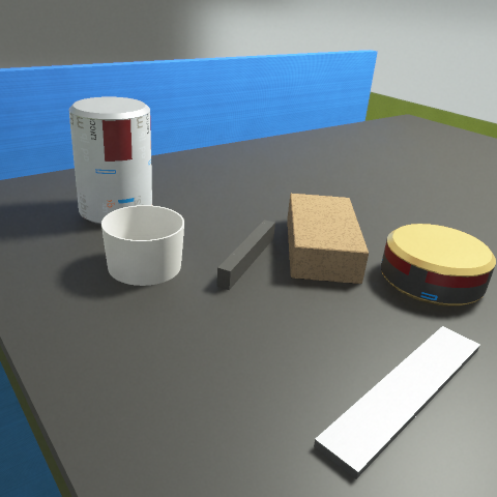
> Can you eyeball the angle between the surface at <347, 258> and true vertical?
0 degrees.
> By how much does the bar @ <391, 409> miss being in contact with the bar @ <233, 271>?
5 inches.
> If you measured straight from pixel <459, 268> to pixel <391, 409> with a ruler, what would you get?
6 inches.
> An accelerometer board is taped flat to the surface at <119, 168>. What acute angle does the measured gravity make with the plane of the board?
0 degrees.
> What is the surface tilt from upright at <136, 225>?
3 degrees.
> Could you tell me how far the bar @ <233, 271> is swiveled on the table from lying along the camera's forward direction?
20 degrees.
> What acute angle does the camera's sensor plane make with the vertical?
28 degrees.
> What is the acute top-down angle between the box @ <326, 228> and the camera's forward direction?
0 degrees.
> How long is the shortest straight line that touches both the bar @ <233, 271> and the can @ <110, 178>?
5 inches.
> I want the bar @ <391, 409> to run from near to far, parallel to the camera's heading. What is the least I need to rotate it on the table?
42 degrees.
